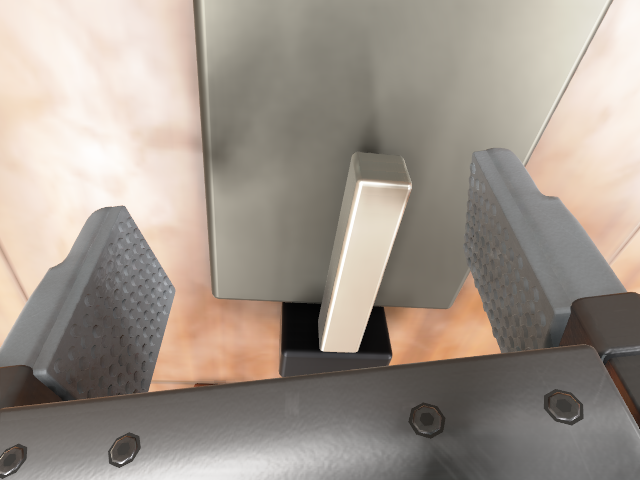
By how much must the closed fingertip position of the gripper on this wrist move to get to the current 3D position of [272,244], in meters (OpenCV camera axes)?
(-0.015, 0.005, 0.054)

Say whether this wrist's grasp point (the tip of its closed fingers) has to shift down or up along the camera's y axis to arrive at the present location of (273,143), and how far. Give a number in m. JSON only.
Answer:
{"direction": "up", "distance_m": 0.030}

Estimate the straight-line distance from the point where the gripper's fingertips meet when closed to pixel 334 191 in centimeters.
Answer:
4.0

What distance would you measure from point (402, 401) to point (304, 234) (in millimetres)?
124

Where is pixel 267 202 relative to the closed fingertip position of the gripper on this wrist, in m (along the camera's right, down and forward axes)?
(-0.016, -0.011, 0.038)

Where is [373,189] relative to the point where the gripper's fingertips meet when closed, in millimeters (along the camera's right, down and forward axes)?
(21, -12, 5)

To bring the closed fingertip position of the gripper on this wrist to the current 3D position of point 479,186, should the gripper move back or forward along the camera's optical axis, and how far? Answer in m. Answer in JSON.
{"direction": "back", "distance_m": 0.022}

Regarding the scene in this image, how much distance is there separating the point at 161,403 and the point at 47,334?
4.0cm

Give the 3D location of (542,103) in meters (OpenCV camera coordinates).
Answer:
(0.074, -0.045, 0.146)

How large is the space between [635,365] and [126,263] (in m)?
0.114

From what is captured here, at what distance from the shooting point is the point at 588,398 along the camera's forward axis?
0.191 ft

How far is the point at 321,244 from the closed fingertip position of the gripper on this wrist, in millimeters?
55

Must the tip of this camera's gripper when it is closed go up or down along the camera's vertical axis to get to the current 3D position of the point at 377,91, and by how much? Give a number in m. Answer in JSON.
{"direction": "up", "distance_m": 0.044}

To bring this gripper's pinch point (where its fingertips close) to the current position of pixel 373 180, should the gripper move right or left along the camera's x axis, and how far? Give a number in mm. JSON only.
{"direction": "right", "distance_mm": 21}

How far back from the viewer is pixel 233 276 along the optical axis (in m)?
0.197

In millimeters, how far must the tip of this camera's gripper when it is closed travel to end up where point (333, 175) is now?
38

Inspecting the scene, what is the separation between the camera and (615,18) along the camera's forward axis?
136 millimetres

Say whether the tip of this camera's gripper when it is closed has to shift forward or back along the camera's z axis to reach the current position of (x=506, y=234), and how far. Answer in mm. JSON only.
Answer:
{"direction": "back", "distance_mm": 36}

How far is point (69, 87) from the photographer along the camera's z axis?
14.4cm

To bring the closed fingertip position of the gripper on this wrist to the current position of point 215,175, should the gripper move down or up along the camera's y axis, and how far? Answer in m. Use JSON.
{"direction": "up", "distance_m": 0.020}
